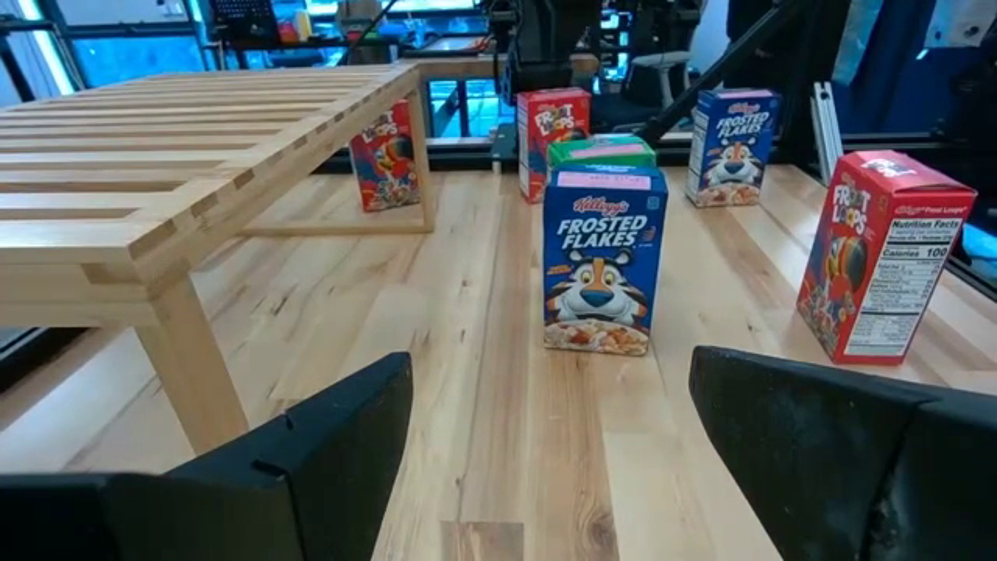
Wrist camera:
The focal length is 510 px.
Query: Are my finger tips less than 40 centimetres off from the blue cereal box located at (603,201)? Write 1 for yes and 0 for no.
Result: 1
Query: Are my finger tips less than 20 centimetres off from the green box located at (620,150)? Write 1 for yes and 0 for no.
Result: 0
